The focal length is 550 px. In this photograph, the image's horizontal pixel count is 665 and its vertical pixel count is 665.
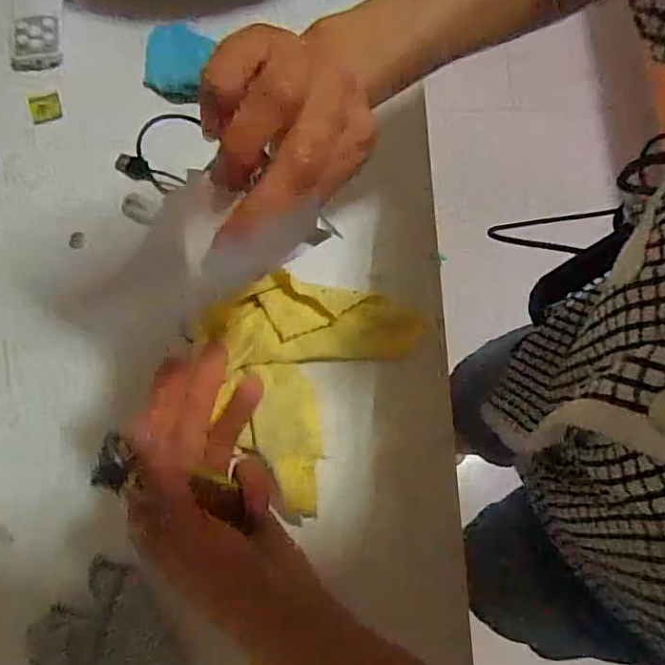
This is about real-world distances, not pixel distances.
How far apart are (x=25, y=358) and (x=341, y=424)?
0.799 ft

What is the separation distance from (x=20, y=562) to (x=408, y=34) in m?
0.41

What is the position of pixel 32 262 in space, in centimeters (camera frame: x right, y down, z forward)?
(-23.9, -5.4, 43.3)

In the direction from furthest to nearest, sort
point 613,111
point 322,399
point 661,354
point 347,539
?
point 613,111 → point 322,399 → point 347,539 → point 661,354

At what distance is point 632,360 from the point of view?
0.23 meters

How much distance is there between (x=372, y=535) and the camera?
0.35 meters

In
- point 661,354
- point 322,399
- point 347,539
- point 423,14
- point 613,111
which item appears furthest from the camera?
point 613,111

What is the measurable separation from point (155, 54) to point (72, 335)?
0.794 ft

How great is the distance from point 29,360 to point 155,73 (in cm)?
25.7

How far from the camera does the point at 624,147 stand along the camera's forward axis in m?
0.45

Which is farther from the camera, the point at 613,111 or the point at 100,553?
the point at 613,111

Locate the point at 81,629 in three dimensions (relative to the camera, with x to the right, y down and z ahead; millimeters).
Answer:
(-159, 188, 331)

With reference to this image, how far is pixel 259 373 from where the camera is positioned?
390 millimetres

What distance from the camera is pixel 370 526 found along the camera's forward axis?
35.7 centimetres

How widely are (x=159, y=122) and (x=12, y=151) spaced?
123 mm

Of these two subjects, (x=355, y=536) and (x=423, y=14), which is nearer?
(x=423, y=14)

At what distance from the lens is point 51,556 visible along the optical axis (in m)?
0.36

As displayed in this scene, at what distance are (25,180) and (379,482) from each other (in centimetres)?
38.0

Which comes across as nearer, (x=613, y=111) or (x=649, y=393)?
(x=649, y=393)

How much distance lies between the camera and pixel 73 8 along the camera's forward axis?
1.632 ft

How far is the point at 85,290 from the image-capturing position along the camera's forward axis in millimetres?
427

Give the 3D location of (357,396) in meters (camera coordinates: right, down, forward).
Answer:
(0.018, 0.048, 0.401)

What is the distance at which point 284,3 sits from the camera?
513 millimetres
